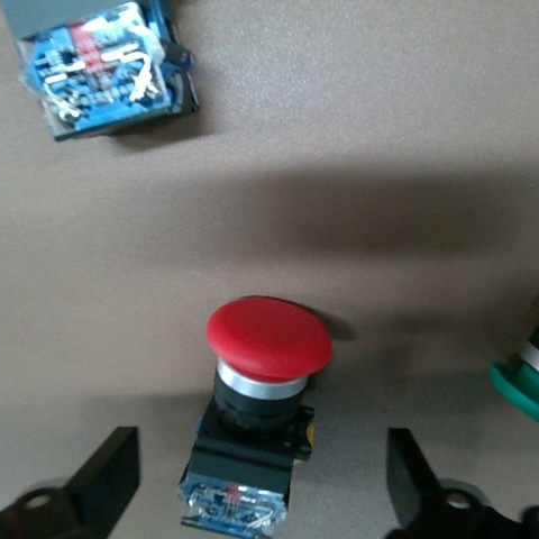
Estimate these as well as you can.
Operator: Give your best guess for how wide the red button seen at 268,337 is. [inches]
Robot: My estimate is 1.6 inches.
